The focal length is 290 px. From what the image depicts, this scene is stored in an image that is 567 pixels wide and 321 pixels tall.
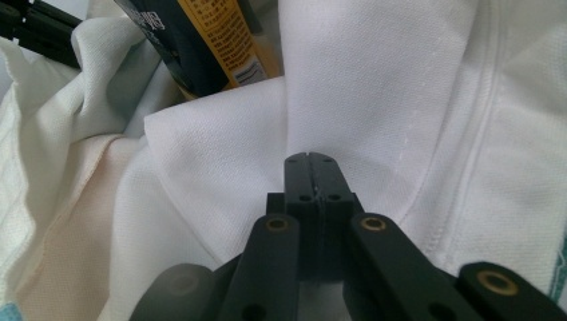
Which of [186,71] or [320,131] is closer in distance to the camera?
[320,131]

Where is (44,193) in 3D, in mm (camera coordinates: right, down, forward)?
(-97, 14, 117)

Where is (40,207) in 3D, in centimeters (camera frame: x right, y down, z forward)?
(-9.5, 1.9, 11.3)

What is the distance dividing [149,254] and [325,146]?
0.071 meters

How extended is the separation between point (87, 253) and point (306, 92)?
0.114 m

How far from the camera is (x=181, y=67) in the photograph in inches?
5.38

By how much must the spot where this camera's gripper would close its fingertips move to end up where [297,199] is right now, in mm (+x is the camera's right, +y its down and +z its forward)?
(-5, 4, -35)

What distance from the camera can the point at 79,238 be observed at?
0.124 metres

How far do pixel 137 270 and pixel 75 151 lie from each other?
7.5cm

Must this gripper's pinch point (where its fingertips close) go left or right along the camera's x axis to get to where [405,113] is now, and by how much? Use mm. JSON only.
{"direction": "right", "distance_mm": 37}

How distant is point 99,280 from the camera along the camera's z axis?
122 mm

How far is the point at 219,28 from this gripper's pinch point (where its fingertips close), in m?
0.072

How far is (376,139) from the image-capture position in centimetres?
10.5

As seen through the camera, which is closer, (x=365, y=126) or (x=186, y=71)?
(x=365, y=126)

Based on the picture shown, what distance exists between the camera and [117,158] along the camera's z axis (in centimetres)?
13.7

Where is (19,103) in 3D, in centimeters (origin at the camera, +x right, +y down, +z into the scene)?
(-11.7, -2.5, 12.8)

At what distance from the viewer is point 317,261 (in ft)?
0.261

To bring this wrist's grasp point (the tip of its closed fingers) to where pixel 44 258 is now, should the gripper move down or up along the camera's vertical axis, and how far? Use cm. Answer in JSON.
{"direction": "down", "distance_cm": 3.3}

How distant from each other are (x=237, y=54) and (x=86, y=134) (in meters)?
0.083

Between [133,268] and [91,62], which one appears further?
[91,62]

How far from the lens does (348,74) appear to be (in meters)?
0.099

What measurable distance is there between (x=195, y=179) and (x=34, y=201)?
6.7cm

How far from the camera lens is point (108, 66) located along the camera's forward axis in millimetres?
143

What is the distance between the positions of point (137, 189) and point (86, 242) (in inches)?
1.57

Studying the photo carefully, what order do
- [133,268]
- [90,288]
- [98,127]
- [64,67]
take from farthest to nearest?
[64,67], [98,127], [90,288], [133,268]

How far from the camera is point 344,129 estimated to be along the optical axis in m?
0.103

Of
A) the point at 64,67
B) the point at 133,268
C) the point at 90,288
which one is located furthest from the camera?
the point at 64,67
